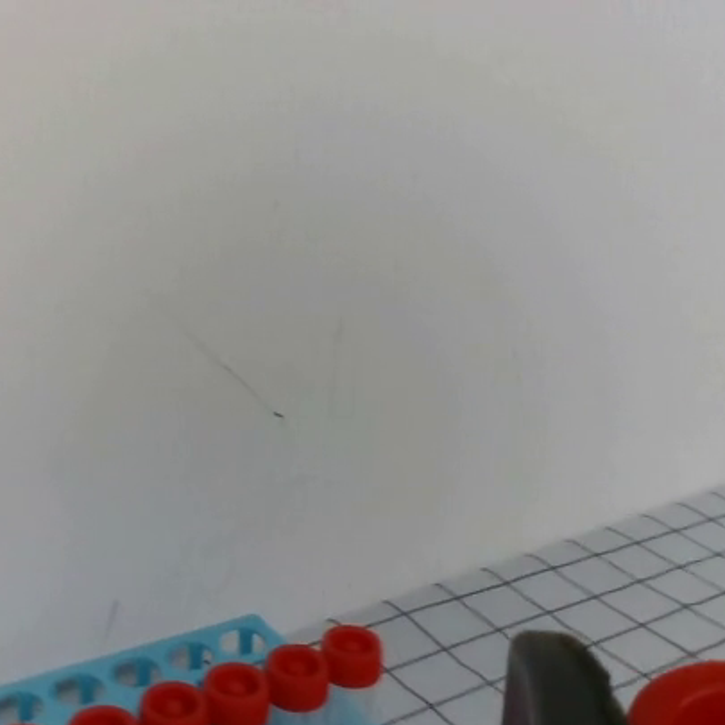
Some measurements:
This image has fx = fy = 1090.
(1) For a 0.06 m opening, is the round red plastic tube cap at <296, 666> narrow enough?
Solution: Yes
(2) If I'm looking through this camera, how far away is the round red plastic tube cap at <296, 666>?
Solution: Looks like 0.475 m.
